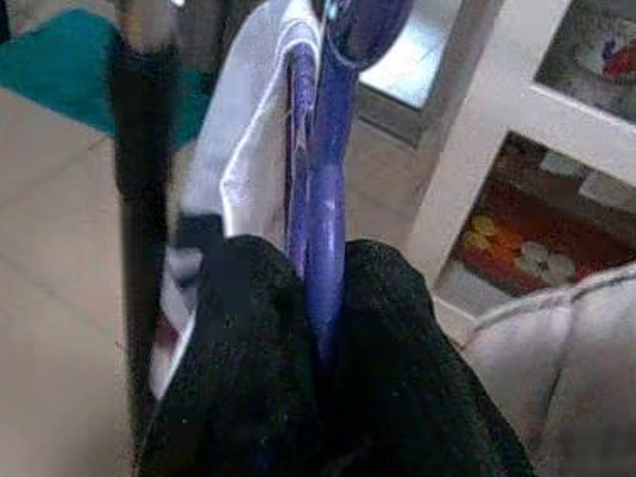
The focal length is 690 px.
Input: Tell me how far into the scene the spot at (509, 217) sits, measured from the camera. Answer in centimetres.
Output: Close to 102.0 cm.
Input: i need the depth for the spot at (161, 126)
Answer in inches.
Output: Maybe 10.7 in.
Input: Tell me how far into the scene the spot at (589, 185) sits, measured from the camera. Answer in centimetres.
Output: 82.9 cm.
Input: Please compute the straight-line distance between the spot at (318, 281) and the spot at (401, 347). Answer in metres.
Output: Straight line: 0.014 m.
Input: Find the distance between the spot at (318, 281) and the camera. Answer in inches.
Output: 3.1 in.
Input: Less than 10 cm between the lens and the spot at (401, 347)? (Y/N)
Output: Y.
